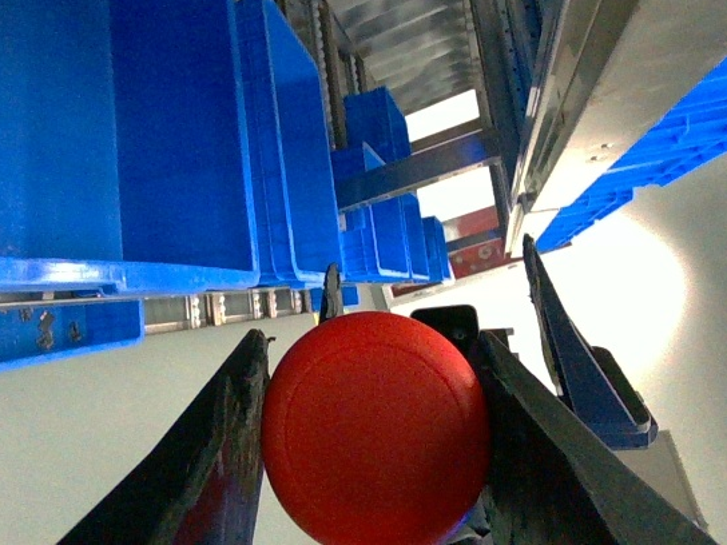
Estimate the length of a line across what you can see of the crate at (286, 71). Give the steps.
Real size ≈ 42.6 cm
Opposite edges: (278, 10), (302, 286)
Size in the image = sqrt((302 - 278)^2 + (286 - 10)^2) = 277 px
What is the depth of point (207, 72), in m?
0.621
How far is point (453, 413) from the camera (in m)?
0.083
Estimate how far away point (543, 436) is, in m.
0.073
